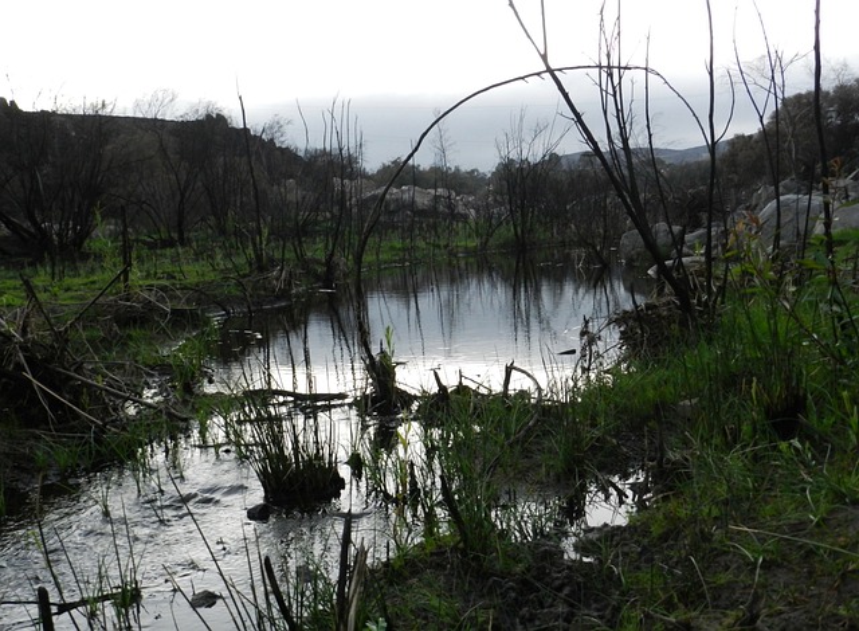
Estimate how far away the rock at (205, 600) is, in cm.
279.1
